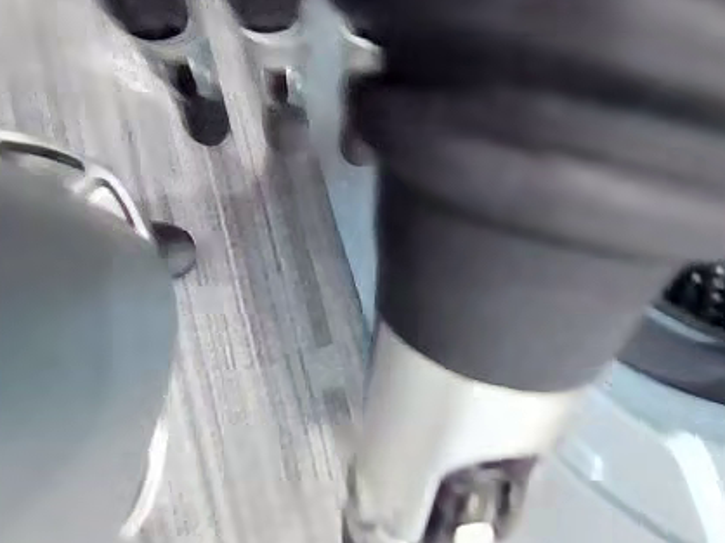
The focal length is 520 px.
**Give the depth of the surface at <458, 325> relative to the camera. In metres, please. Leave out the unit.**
0.071

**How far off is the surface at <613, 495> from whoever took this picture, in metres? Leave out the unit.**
0.312

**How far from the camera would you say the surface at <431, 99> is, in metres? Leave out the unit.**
0.059

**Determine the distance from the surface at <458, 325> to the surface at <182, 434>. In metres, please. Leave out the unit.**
0.528

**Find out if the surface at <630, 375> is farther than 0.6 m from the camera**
No.

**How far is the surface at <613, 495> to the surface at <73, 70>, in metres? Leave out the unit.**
0.618

